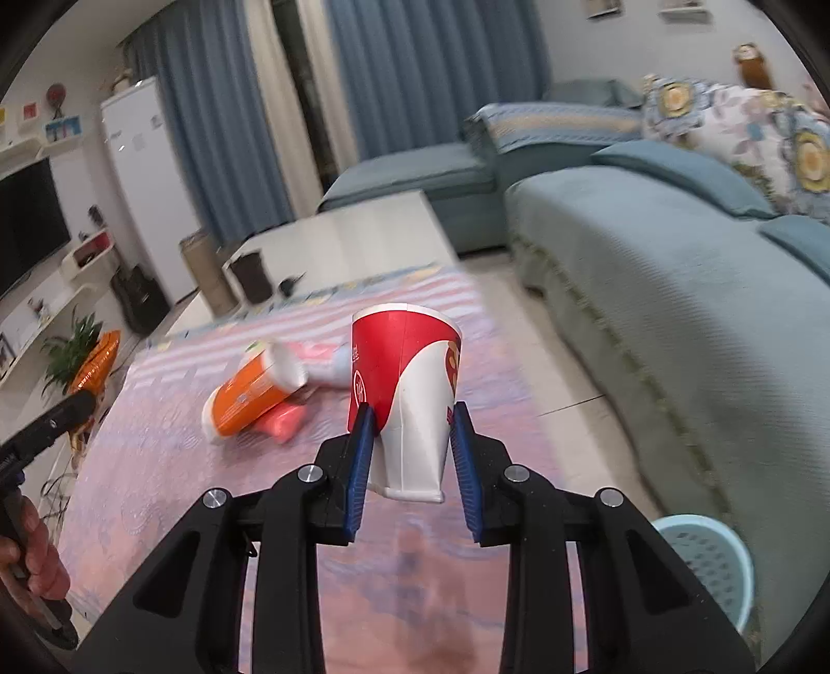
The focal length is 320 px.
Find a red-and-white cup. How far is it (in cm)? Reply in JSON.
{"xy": [404, 347], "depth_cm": 12.1}
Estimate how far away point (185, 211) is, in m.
1.683
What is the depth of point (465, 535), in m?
0.198
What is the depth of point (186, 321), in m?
0.637
